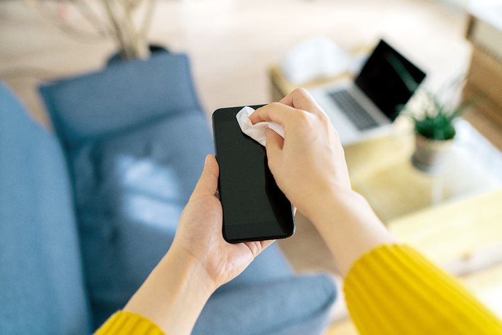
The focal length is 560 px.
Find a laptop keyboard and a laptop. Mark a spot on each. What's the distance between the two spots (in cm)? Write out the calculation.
Laptop keyboard: at (353, 110), depth ≈ 177.1 cm
Laptop: at (370, 95), depth ≈ 181.1 cm
Difference in the image plane ≈ 8.2 cm
Depth difference = 181.1 - 177.1 = 4.0 cm
Total distance = √(difference in the image plane² + depth difference²) = √(8.2² + 4.0²) = 9.1 cm
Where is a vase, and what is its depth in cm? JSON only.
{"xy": [120, 59], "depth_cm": 244.6}
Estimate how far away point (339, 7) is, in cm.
341.0
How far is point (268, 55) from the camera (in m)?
2.96
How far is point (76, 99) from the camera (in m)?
1.90
